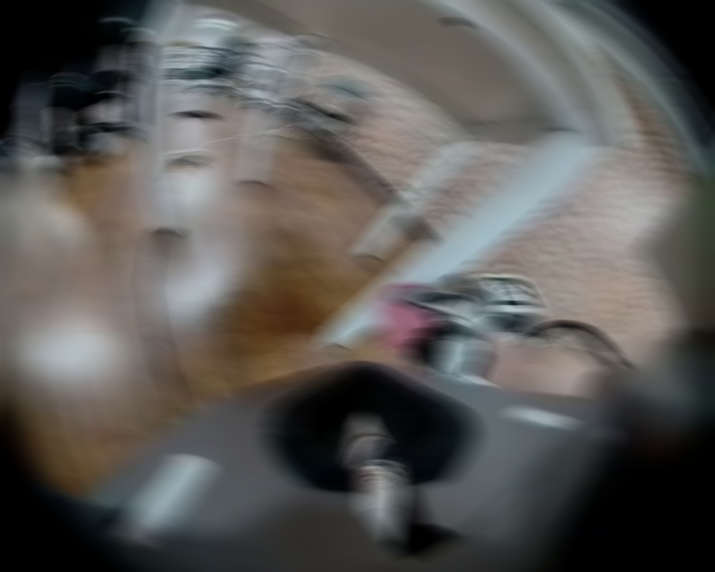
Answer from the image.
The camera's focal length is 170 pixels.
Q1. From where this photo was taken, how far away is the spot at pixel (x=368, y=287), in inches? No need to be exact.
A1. 31

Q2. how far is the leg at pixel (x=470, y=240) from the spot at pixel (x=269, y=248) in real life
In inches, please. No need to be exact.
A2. 26

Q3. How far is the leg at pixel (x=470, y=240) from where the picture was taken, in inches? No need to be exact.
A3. 8

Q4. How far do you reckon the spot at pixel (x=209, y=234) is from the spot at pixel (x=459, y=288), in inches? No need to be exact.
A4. 65

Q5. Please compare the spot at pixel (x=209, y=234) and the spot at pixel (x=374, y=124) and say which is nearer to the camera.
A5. spot at pixel (x=209, y=234)

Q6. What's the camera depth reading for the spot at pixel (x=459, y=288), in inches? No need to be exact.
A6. 52

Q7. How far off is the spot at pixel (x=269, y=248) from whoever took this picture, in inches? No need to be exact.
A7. 24

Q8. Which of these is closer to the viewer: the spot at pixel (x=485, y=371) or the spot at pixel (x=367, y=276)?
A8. spot at pixel (x=485, y=371)

